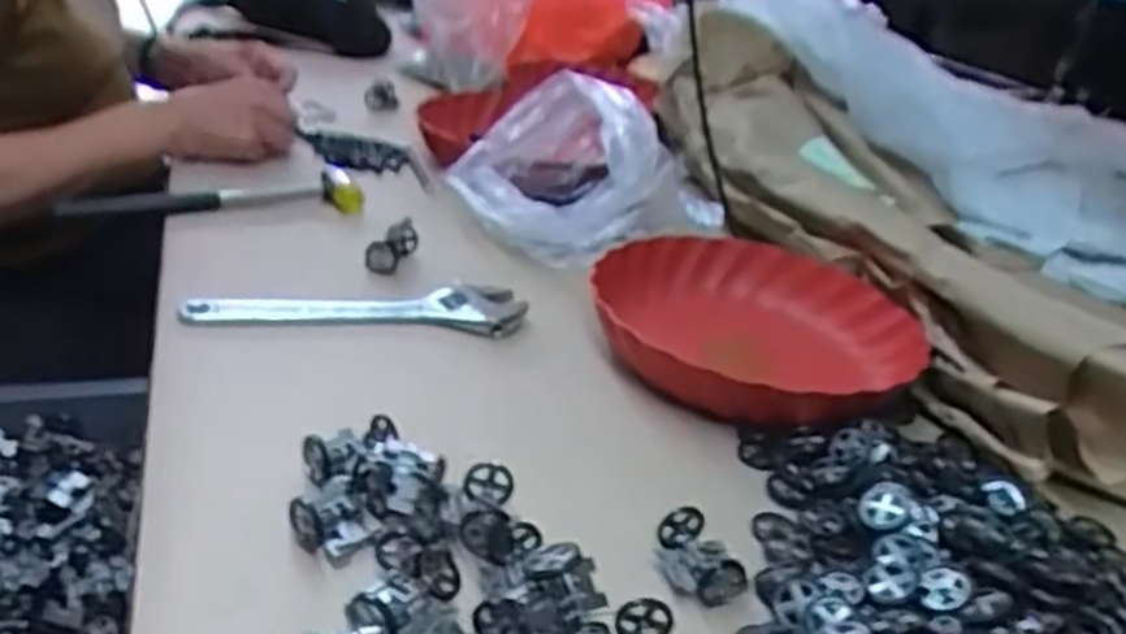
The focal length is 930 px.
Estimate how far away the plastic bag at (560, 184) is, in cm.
85.9
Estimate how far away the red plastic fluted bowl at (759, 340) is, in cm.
70.4
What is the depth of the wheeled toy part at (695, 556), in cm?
48.6
